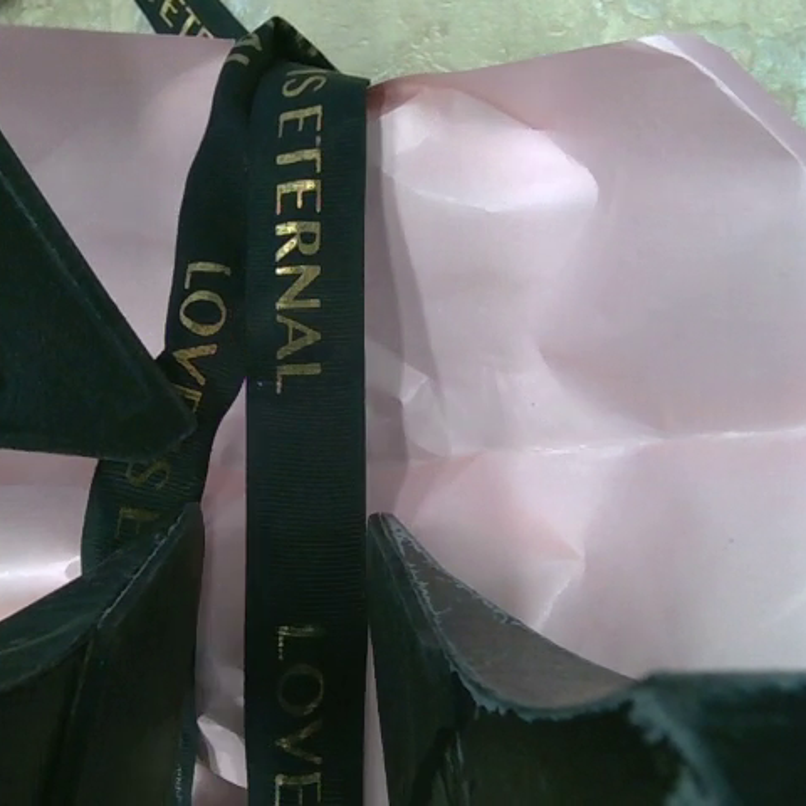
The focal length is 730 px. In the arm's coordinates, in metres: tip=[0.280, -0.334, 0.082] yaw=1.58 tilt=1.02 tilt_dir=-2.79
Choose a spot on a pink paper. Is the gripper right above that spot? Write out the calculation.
Pink paper: pixel (694, 298)
Spot straight below the gripper: (284, 525)
Offset right in the image: about 0.076 m
Offset up in the image: about 0.045 m
Image right, in the arm's axes = (cos(yaw), sin(yaw)) = (cos(1.58), sin(1.58)) = (-0.009, 1.000)
Image up, in the arm's axes = (-sin(yaw), cos(yaw)) = (-1.000, -0.009)
Move = offset right * image right + offset up * image up = 0.076 * (-0.009, 1.000) + 0.045 * (-1.000, -0.009) = (-0.046, 0.076) m
New position = tip + move = (0.280, -0.334) + (-0.046, 0.076) = (0.234, -0.258) m
Length of the move = sqrt((-0.046)^2 + 0.076^2) = 0.089 m
Lined up (within 0.02 m)? 0.089 >= 0.02, so no
